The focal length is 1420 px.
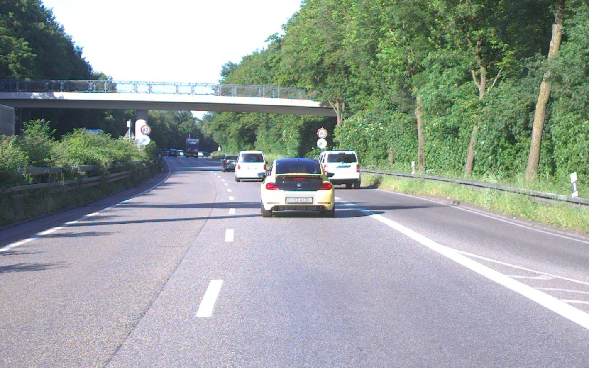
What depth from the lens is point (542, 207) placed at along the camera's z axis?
35.2 meters

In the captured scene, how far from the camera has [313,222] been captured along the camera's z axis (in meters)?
31.4

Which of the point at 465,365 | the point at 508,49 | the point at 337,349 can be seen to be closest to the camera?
the point at 465,365

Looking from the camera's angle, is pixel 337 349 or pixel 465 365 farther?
pixel 337 349

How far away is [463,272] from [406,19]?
45747mm

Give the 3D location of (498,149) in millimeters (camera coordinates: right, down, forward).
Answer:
(7974, -1334, 55361)

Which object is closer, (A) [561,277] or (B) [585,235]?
(A) [561,277]

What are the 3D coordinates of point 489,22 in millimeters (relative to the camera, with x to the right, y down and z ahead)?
(8283, -6842, 60288)

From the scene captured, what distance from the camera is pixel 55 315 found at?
44.1 ft

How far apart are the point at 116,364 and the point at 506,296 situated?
6426 mm

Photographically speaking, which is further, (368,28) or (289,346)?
(368,28)

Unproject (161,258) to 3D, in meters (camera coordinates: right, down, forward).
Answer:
(-1.92, 1.07, 20.59)

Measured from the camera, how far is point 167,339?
1170 centimetres

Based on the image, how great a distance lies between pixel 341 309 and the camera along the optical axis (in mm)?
14177

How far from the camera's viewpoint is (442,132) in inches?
2582

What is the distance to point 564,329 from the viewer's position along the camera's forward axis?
12641 millimetres

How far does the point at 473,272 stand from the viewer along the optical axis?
18.9 meters

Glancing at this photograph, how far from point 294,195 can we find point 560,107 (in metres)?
17.6

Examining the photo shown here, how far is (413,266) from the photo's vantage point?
19558mm

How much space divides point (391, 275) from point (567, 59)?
81.2ft

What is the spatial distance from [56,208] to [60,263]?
52.2 feet

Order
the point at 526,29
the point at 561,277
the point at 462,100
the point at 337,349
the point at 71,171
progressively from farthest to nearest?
1. the point at 462,100
2. the point at 526,29
3. the point at 71,171
4. the point at 561,277
5. the point at 337,349

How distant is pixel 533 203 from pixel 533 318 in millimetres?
22468
